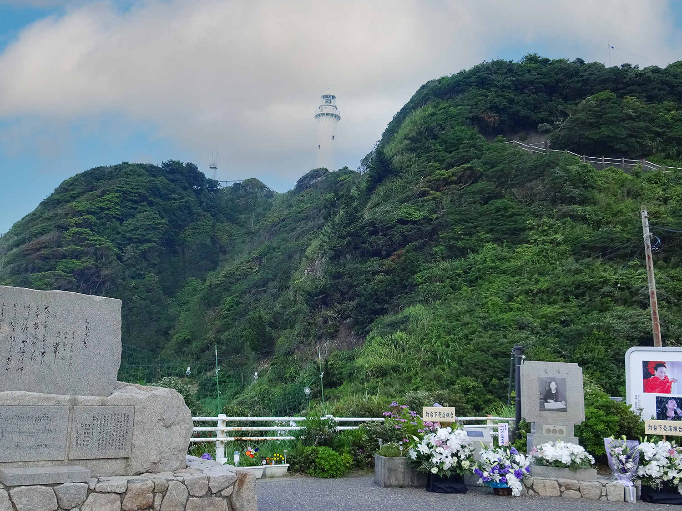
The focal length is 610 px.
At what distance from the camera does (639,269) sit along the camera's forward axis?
68.4ft

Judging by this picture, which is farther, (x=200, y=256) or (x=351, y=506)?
(x=200, y=256)

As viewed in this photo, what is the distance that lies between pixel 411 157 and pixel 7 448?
99.4ft

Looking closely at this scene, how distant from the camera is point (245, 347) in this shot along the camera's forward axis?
101ft

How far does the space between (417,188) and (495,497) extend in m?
23.8

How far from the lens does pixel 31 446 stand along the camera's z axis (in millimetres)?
5224

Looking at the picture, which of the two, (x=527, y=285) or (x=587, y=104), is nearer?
(x=527, y=285)

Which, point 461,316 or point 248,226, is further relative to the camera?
point 248,226

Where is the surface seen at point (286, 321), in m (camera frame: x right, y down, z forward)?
(-2.72, 3.29, 30.08)

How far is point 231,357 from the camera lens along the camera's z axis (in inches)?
1197

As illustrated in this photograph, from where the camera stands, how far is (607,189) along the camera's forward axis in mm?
27348

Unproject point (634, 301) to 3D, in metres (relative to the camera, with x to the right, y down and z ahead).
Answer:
(9.32, 1.45, 19.43)

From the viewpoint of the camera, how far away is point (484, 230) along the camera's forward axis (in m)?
26.4

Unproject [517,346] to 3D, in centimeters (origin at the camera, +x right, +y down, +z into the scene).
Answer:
(272, 140, 938)

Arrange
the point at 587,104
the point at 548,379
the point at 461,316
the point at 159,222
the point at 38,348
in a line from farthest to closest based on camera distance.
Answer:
the point at 159,222 → the point at 587,104 → the point at 461,316 → the point at 548,379 → the point at 38,348

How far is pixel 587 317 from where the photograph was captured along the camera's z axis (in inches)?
746

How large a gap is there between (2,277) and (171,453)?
33395 mm

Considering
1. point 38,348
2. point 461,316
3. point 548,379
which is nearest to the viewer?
point 38,348

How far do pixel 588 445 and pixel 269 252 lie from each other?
34071 mm

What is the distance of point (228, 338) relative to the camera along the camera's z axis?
1268 inches

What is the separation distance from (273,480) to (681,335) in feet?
44.8

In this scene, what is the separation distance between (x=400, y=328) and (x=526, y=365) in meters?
13.1

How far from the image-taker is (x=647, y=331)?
56.7 feet
